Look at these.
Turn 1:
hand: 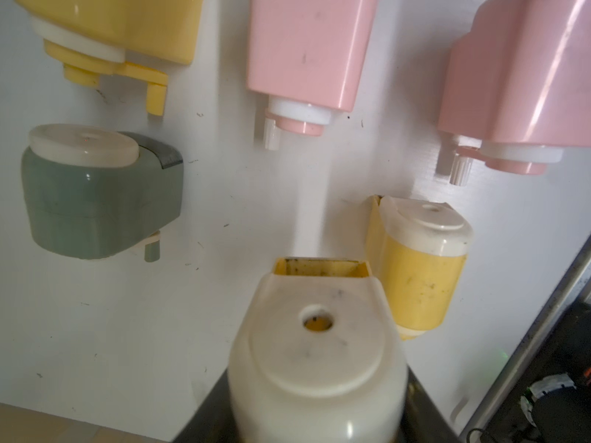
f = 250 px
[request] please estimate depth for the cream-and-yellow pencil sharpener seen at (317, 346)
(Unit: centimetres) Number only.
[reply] 6.4
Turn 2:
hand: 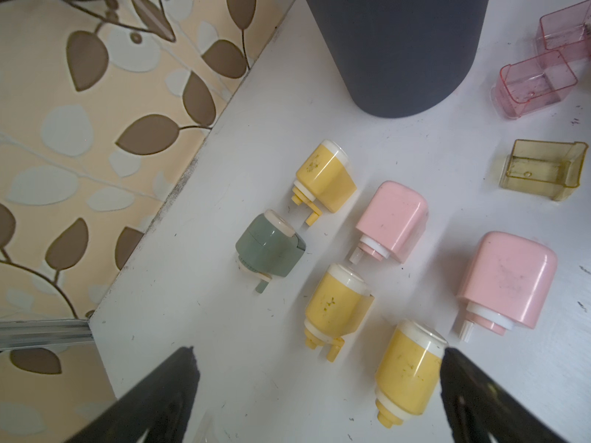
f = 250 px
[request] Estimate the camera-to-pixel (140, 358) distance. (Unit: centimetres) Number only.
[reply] 46.9
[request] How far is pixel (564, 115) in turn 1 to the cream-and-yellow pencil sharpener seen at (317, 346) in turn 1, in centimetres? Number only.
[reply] 13.2
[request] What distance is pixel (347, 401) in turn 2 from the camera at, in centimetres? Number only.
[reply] 28.4
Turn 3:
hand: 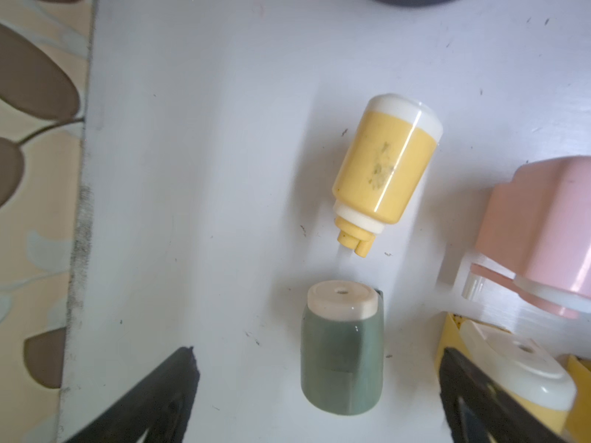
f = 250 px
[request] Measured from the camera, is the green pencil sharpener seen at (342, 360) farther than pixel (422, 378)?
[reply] Nope
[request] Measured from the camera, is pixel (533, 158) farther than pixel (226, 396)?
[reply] Nope
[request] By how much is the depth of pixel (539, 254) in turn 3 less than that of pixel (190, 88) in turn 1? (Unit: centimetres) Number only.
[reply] 8.0
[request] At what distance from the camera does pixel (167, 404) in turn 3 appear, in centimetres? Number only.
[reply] 8.1
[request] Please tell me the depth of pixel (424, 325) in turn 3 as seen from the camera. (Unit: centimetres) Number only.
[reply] 20.1
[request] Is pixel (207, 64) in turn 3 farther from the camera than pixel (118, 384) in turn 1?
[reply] Nope
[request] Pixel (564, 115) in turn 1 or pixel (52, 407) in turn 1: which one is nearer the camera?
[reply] pixel (564, 115) in turn 1
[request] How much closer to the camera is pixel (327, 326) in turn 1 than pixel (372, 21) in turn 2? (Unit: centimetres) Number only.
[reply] 15.8
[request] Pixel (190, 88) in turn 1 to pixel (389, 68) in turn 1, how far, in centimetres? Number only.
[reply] 14.4
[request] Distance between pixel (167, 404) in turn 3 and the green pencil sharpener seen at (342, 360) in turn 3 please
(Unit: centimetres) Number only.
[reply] 10.1
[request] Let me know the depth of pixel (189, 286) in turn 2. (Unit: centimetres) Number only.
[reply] 46.4
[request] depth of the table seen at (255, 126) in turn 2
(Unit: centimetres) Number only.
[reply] 50.2
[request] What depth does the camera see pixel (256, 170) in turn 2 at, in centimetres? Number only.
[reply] 46.5
